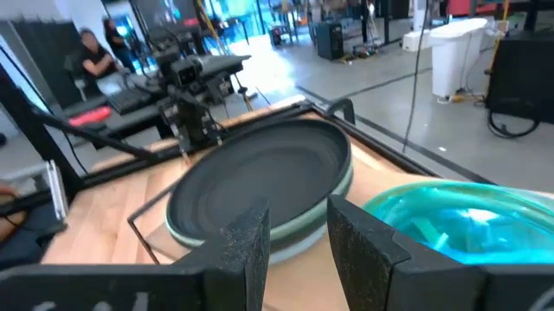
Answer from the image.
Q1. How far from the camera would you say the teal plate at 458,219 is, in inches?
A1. About 9.4in

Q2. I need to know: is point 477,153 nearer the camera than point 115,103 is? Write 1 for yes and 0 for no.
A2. 0

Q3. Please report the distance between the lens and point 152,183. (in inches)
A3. About 28.7in

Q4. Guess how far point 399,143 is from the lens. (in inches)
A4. About 84.4in

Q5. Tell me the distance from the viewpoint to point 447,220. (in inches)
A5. About 9.5in

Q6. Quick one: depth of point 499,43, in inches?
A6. About 77.3in

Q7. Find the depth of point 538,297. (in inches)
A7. About 1.5in

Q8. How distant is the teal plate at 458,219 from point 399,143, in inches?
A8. About 81.3in

